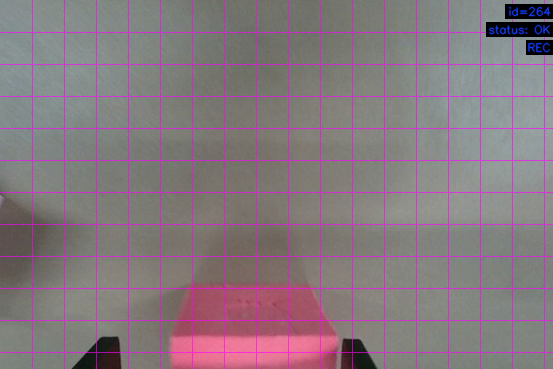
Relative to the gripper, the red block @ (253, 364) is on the right.
